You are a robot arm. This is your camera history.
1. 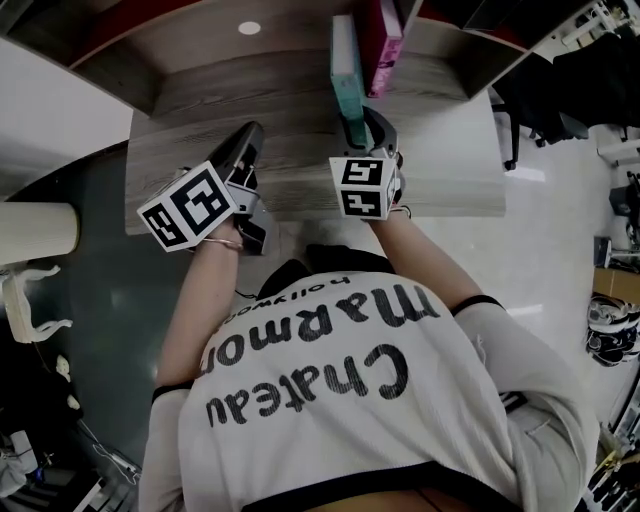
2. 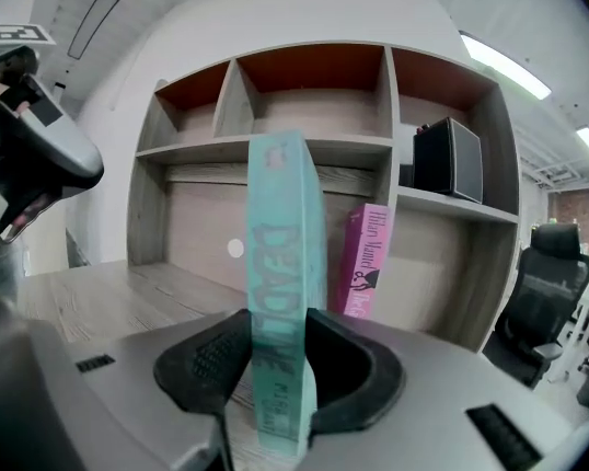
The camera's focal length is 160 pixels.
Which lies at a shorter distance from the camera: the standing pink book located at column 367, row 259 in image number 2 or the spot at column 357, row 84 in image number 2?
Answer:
The standing pink book located at column 367, row 259 in image number 2.
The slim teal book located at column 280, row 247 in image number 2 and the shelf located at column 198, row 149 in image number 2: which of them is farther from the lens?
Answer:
The shelf.
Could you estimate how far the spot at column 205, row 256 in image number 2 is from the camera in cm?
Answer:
43.7 centimeters.
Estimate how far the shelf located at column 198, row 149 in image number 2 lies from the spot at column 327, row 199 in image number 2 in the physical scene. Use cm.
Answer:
29.3 centimeters.
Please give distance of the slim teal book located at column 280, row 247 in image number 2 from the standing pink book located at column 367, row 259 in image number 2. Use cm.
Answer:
13.3 centimeters.
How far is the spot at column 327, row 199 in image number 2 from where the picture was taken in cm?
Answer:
34.7 centimeters.
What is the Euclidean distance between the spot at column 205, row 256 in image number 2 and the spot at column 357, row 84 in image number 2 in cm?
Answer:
59.7 centimeters.
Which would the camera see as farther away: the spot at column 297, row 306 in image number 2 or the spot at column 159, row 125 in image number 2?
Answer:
The spot at column 159, row 125 in image number 2.
